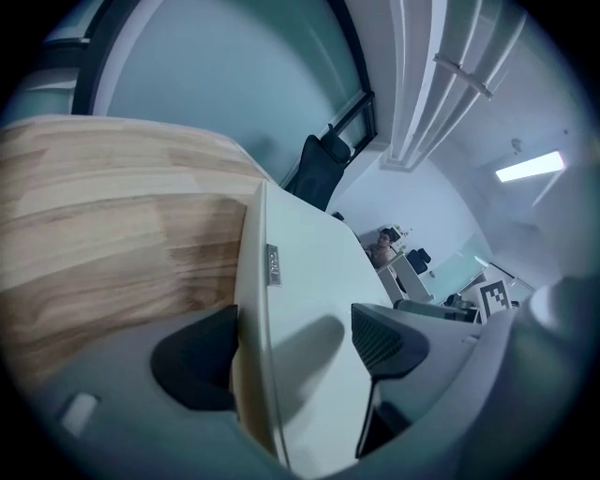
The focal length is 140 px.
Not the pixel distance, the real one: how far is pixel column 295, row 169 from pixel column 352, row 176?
roughly 1093 mm
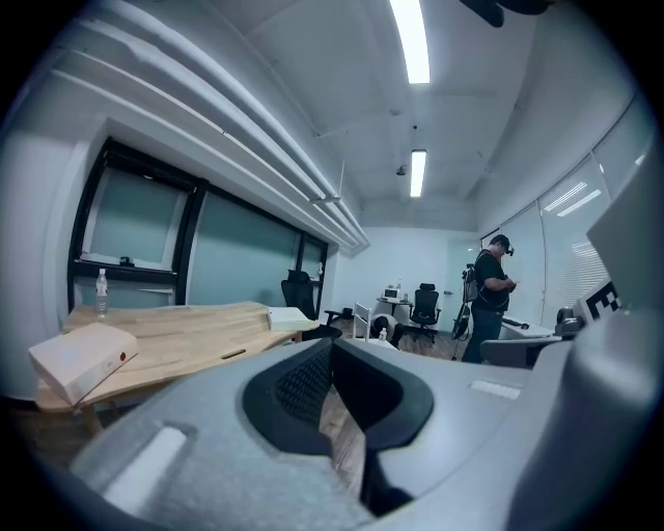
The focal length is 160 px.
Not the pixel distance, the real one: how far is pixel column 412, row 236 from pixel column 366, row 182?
roughly 1771 mm
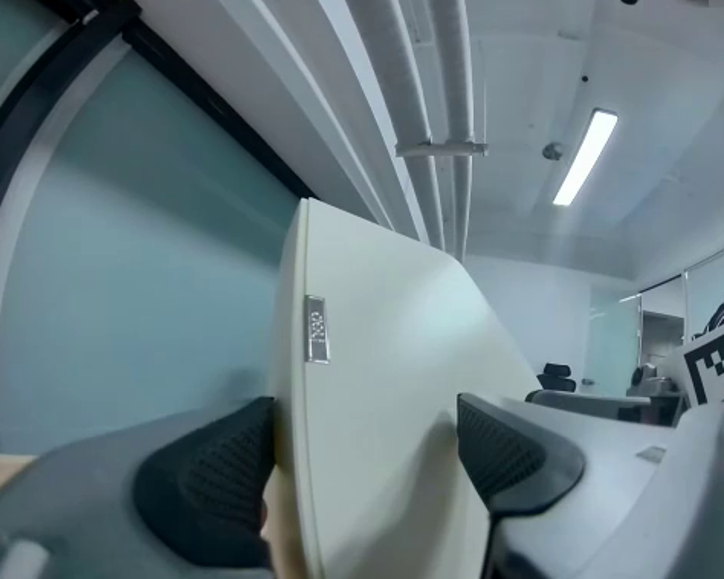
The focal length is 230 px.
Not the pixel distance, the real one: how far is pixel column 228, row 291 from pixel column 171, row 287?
roughly 254 mm
